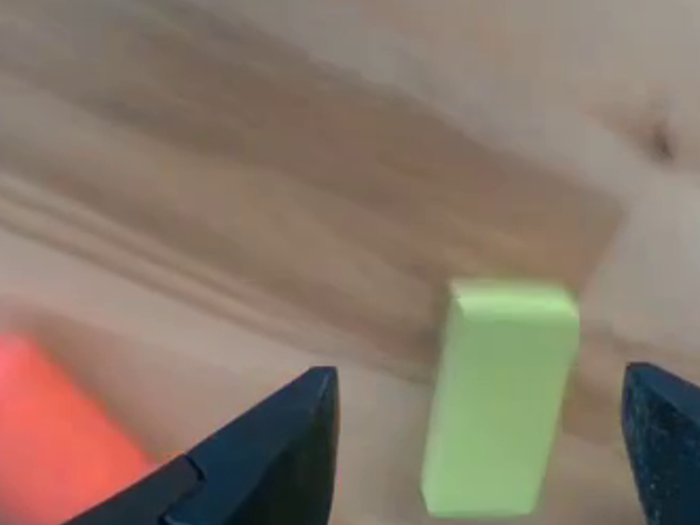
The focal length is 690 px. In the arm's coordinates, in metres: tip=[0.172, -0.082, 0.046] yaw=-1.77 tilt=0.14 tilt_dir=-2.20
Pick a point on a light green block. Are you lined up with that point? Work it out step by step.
Light green block: at (510, 333)
Spot straight below the gripper: (438, 254)
Gap right in the picture: about 0.015 m
Gap up in the picture: about -0.015 m
Picture right, in the arm's axes = (cos(yaw), sin(yaw)) = (cos(-1.77), sin(-1.77)) = (-0.198, -0.980)
Picture up, in the arm's axes = (-sin(yaw), cos(yaw)) = (0.980, -0.198)
Move = gap right * picture right + gap up * picture up = 0.015 * (-0.198, -0.980) + (-0.015) * (0.980, -0.198) = (-0.018, -0.012) m
Goal = tip + move = (0.172, -0.082) + (-0.018, -0.012) = (0.154, -0.094) m
Length of the move = sqrt((-0.018)^2 + (-0.012)^2) = 0.022 m
Lined up (within 0.02 m)? 0.022 >= 0.02, so no
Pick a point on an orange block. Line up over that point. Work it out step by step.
Orange block: at (3, 422)
Spot straight below the gripper: (438, 254)
Gap right in the picture: about -0.100 m
Gap up in the picture: about -0.029 m
Picture right, in the arm's axes = (cos(yaw), sin(yaw)) = (cos(-1.77), sin(-1.77)) = (-0.198, -0.980)
Picture up, in the arm's axes = (-sin(yaw), cos(yaw)) = (0.980, -0.198)
Move = gap right * picture right + gap up * picture up = -0.100 * (-0.198, -0.980) + (-0.029) * (0.980, -0.198) = (-0.009, 0.104) m
Goal = tip + move = (0.172, -0.082) + (-0.009, 0.104) = (0.163, 0.022) m
Length of the move = sqrt((-0.009)^2 + 0.104^2) = 0.104 m
Lined up before moving (within 0.02 m)? 0.104 >= 0.02, so no
